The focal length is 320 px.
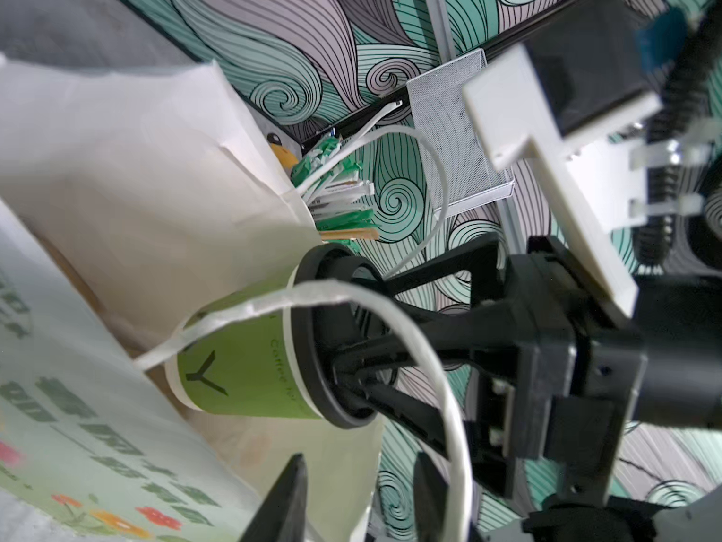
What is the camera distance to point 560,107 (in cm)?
10.0

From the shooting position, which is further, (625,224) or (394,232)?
(394,232)

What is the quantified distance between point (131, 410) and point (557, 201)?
15.7 centimetres

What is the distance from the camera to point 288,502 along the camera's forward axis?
70 mm

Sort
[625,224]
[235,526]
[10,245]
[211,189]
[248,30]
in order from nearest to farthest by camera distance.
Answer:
[10,245] → [625,224] → [235,526] → [211,189] → [248,30]

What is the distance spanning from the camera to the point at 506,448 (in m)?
0.10

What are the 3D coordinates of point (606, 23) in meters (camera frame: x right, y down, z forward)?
(0.069, -0.065, 0.093)

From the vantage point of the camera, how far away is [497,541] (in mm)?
336

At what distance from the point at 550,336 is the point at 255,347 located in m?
0.12

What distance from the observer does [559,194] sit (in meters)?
0.10

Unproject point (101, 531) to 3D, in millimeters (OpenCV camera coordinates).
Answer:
(-199, 187, 236)

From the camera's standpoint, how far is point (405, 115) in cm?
77.4

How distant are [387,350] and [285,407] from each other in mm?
64

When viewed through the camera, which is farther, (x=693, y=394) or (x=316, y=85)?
(x=316, y=85)

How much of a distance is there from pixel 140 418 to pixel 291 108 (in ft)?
2.50

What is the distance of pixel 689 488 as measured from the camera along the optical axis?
1.649 ft

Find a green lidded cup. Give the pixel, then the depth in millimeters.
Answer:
(243,370), 152 millimeters

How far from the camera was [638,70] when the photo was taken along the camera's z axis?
9.3cm
